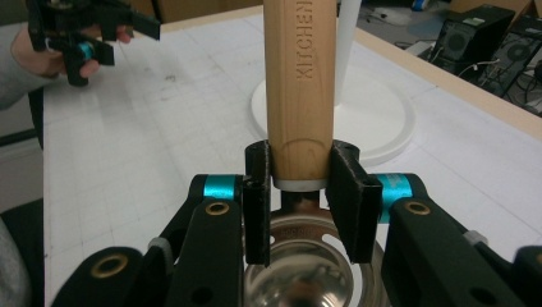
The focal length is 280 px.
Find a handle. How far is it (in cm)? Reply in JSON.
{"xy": [299, 77], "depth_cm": 9.4}
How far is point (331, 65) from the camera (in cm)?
9.7
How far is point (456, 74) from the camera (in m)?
1.48
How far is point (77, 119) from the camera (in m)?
0.35
